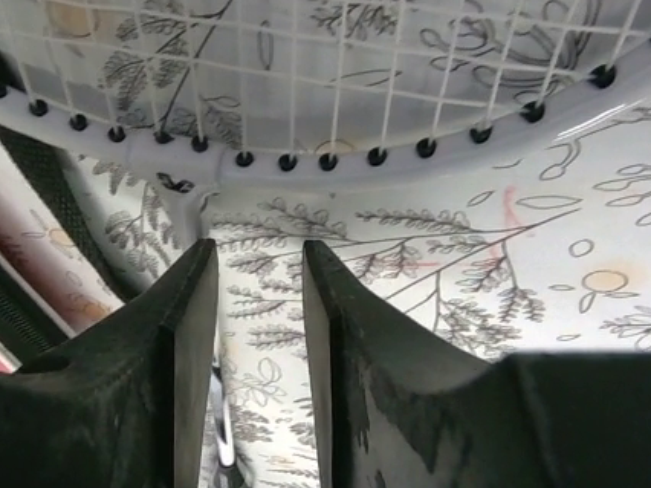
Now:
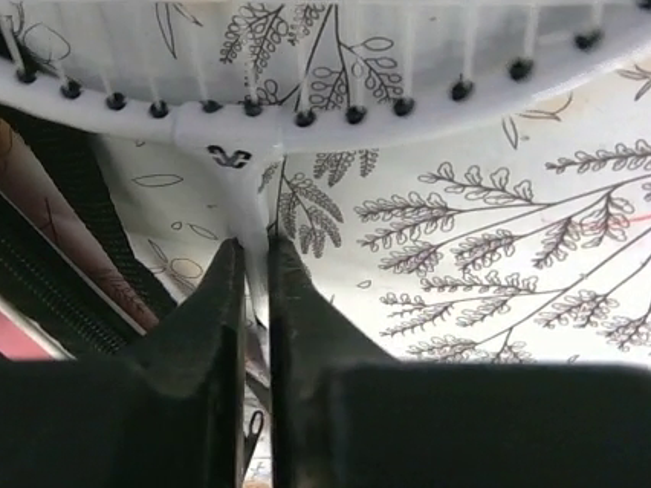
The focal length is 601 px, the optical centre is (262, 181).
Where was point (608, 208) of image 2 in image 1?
[403, 253]
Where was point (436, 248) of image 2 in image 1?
[271, 258]
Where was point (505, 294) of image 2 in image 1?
hidden
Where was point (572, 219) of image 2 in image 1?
[376, 256]
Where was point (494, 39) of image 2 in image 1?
[316, 117]
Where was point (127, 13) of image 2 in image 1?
[20, 34]
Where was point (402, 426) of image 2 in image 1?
on the gripper
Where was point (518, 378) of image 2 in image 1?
on the gripper
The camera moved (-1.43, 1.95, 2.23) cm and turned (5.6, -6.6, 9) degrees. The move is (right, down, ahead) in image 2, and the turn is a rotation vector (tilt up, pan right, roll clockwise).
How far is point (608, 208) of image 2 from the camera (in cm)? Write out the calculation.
In image 1: (403, 253)
Lens distortion: small
Corrected for the turn = (403, 253) rotated by (-5.6, 6.6, -9) degrees = (496, 287)
Parallax in x = 496 - 608 = -112 px
Pixels from centre = 496 - 262 = 234 px
Depth = (focal length · move right - pixels from centre · move ahead) / parallax = (601 · (-1.43) - 234 · 2.23) / (-112) = (-859.43 - 521.82) / (-112) = -1381.25 / (-112) = 12.3 cm
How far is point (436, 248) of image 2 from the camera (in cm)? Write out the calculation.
In image 1: (271, 258)
Lens distortion: small
Corrected for the turn = (271, 258) rotated by (-5.6, 6.6, -9) degrees = (358, 312)
Parallax in x = 358 - 436 = -78 px
Pixels from centre = 358 - 262 = 96 px
Depth = (focal length · move right - pixels from centre · move ahead) / parallax = (601 · (-1.43) - 96 · 2.23) / (-78) = (-859.43 - 214.08) / (-78) = -1073.51 / (-78) = 13.8 cm
